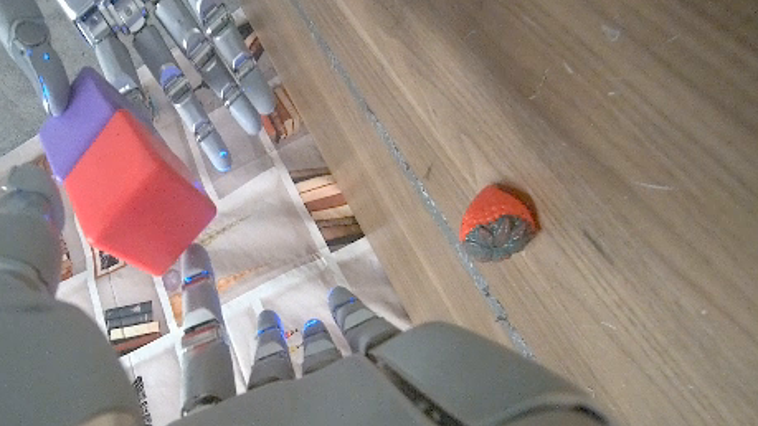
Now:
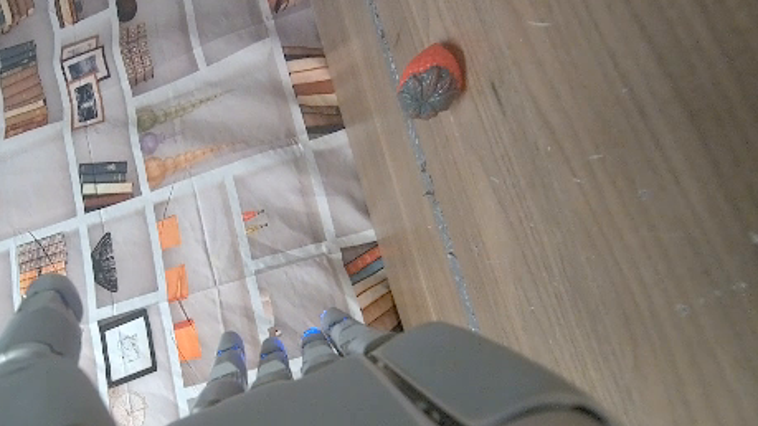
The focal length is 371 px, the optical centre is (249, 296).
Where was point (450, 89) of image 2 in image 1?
[525, 235]
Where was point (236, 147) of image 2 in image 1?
[259, 271]
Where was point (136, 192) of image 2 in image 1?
[163, 330]
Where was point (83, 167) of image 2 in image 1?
[109, 313]
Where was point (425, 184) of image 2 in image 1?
[492, 308]
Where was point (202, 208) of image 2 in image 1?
[233, 337]
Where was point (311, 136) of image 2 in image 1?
[332, 248]
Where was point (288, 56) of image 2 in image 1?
[295, 179]
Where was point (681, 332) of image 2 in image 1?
out of view
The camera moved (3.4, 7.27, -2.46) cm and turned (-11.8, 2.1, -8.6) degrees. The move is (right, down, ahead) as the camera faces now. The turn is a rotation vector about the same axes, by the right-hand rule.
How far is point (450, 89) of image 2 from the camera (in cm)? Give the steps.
Match in image 1: (525, 235)
Lens distortion: small, but non-square pixels can throw off triangulation
Estimated depth: about 25.3 cm
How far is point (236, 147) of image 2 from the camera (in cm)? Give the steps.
Match in image 1: (259, 271)
Lens distortion: small, but non-square pixels can throw off triangulation
Estimated depth: about 67.9 cm
